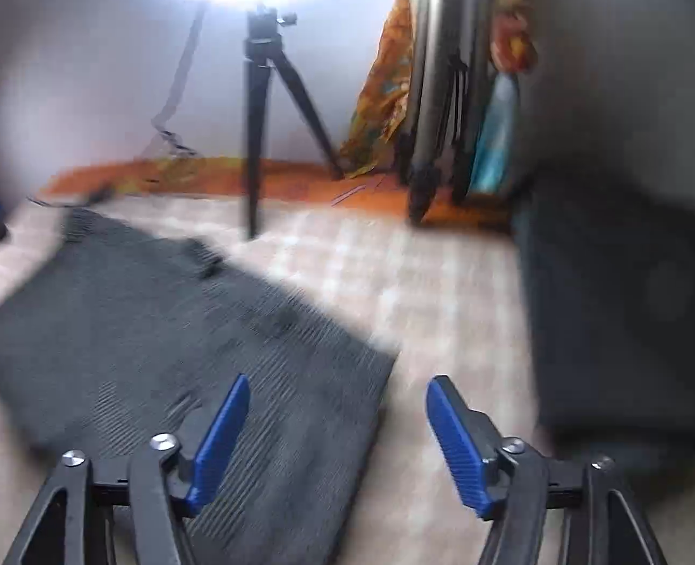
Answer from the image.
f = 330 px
> For this image, determine the depth of the checked beige cover @ column 417, row 282. Write "NOT_FOUND" for anything that's not in the picture.
Maybe 9.7 in.
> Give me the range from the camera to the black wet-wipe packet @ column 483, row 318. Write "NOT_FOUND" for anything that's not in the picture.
NOT_FOUND
